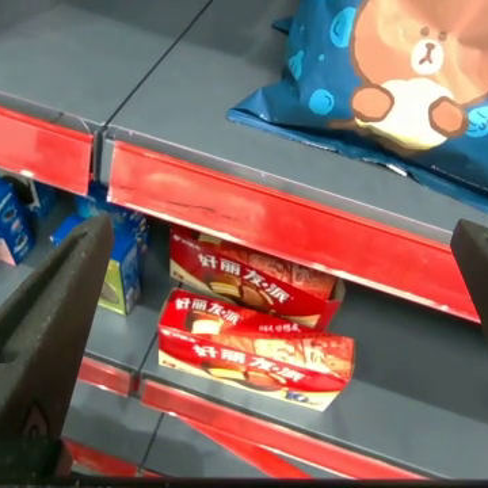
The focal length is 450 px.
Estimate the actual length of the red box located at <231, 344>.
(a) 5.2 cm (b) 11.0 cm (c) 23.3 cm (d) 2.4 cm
c

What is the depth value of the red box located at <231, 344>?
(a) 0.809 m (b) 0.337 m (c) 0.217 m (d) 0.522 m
d

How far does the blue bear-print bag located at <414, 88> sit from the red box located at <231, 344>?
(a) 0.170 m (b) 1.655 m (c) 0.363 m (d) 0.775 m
c

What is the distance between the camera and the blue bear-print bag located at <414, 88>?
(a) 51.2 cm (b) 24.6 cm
b

